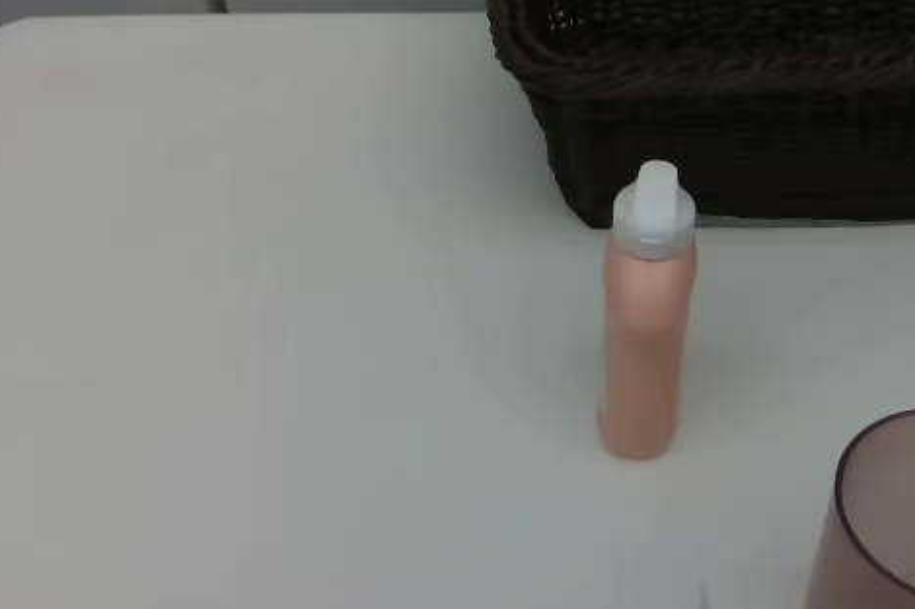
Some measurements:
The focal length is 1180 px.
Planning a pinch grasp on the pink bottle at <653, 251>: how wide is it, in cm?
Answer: That'd be about 2.9 centimeters.
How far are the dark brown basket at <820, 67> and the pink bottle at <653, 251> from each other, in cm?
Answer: About 13.0 centimeters apart.
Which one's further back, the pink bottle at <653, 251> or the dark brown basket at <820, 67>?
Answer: Looks like the dark brown basket.
